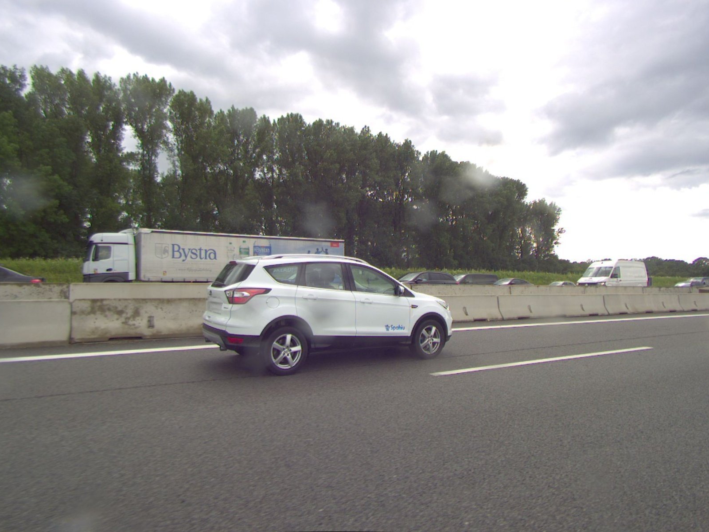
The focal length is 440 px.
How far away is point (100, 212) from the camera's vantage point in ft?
221

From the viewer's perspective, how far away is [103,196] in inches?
2587

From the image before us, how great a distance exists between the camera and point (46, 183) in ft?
178

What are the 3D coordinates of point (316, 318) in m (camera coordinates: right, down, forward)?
(-0.57, 0.74, 6.42)

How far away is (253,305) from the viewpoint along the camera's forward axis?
5.90 metres

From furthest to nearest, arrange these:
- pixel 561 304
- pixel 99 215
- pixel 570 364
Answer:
pixel 99 215 > pixel 561 304 > pixel 570 364

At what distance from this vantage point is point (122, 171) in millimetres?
68069

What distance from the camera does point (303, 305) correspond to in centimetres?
633

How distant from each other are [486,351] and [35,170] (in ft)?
208

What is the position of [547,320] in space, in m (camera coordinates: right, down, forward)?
(5.99, 1.64, 13.80)

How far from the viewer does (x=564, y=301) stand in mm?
16453

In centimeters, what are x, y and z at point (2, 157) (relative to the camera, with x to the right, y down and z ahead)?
(-4368, -1292, 5274)

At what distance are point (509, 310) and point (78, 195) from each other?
228 feet

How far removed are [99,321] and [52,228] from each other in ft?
241

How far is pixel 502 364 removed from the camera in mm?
7164

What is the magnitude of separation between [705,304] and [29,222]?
66718mm

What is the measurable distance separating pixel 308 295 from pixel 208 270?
59.1 inches

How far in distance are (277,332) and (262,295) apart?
55 cm

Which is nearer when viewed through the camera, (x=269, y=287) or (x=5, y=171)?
(x=269, y=287)

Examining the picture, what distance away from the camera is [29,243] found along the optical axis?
55.6 metres

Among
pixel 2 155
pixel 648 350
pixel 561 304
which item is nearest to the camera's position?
pixel 648 350

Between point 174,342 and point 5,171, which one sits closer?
point 174,342
